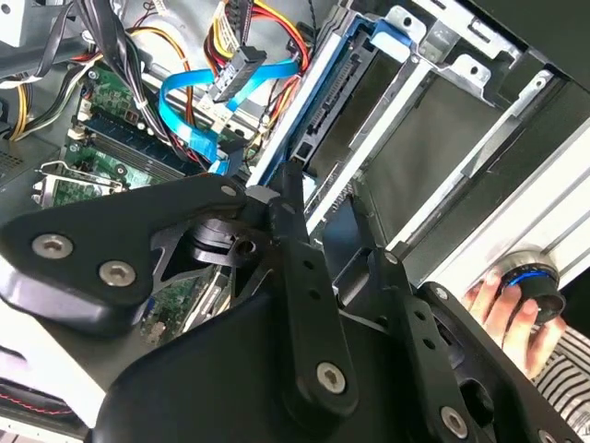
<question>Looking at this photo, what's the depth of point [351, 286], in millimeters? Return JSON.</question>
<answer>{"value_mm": 122}</answer>
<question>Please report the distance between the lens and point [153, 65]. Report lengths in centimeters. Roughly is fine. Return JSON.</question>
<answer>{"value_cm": 30}</answer>
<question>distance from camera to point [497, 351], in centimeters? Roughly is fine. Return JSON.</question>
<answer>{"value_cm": 10}</answer>
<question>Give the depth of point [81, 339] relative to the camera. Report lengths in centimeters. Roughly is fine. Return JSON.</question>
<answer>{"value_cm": 6}</answer>
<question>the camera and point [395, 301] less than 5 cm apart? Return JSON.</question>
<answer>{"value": false}</answer>
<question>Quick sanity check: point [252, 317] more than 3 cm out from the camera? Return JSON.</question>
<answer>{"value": true}</answer>
